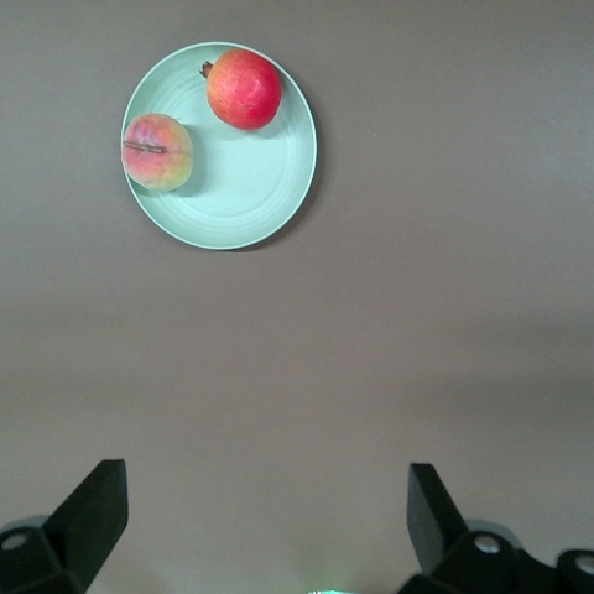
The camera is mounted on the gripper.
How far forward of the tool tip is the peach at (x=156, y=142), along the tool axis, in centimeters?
37.0 cm
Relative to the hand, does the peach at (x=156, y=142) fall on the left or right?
left
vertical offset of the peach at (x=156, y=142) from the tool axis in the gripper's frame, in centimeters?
up 18.5 cm
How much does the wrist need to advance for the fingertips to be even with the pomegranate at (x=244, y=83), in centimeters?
34.4 cm
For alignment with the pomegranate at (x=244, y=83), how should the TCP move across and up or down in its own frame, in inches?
left 1.8 in and up 9.4 in
